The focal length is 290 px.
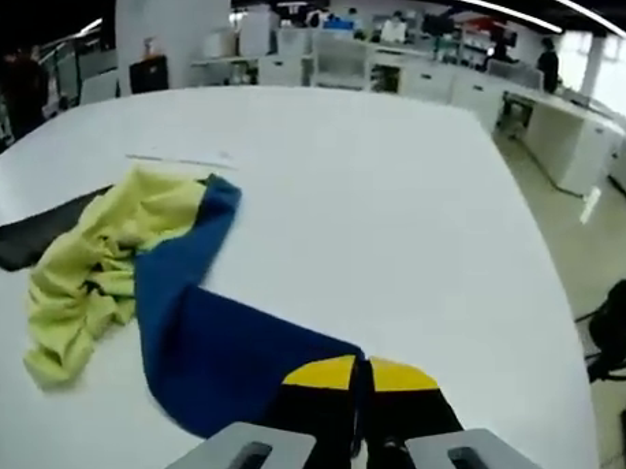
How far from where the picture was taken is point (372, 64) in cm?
186.9

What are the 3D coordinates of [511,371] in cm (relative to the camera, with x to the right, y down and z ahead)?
(15.5, 11.4, 17.5)

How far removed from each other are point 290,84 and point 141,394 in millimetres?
2370

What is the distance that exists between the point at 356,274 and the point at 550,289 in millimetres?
217

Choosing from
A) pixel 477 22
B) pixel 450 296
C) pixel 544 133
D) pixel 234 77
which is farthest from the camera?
pixel 477 22

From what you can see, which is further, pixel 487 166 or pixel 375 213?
pixel 487 166

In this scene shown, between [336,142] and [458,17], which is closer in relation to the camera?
[336,142]

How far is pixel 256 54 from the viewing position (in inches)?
82.82

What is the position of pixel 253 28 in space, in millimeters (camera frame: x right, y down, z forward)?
(-565, -1706, 1957)

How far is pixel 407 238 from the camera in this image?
12.11 inches

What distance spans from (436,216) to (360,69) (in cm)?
202.0

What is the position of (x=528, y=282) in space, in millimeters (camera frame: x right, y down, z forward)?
(227, 55, 245)

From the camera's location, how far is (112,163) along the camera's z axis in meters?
0.49

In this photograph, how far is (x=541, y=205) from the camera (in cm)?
172.4

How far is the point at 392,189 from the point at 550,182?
2.67 metres

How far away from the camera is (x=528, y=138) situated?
96.94 inches

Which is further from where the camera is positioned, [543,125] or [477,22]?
[477,22]

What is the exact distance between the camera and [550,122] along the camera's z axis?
78.47 inches

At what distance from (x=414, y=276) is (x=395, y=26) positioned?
5.95m

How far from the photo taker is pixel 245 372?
0.17 metres

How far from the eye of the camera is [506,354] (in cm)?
18.8

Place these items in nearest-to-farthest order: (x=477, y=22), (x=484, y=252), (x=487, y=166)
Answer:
(x=484, y=252), (x=487, y=166), (x=477, y=22)

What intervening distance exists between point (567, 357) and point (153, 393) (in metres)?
0.34
